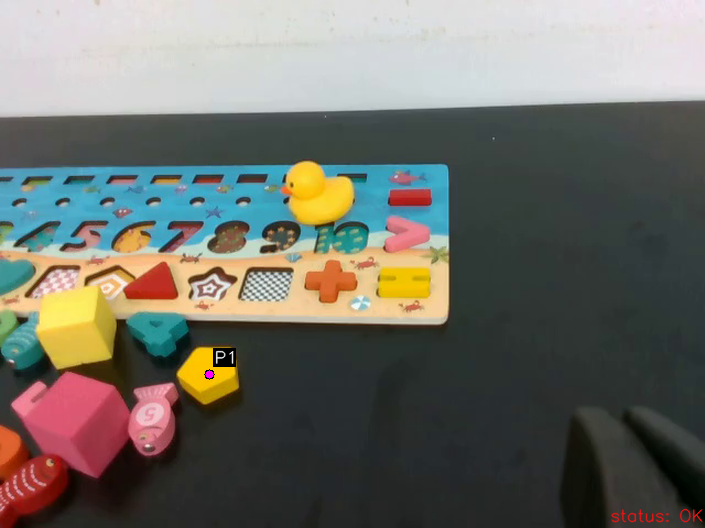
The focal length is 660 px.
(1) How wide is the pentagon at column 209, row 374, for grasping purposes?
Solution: 3.0 centimeters
